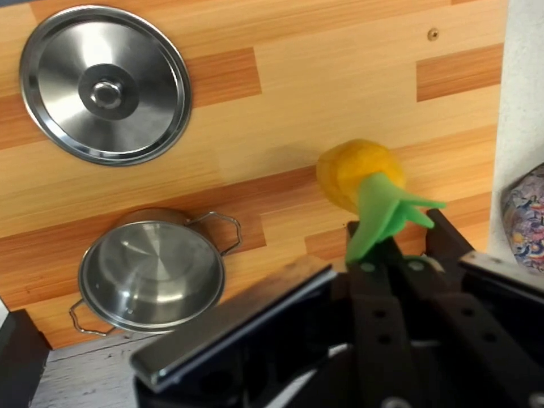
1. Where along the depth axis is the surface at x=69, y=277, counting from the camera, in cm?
33.1 centimetres
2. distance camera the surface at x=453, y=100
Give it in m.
0.291 metres
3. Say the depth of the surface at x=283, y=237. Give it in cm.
33.7 centimetres
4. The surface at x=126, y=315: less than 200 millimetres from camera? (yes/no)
No
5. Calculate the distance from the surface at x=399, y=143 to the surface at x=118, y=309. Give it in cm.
24.4 centimetres
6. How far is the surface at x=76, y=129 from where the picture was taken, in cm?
27.8 centimetres
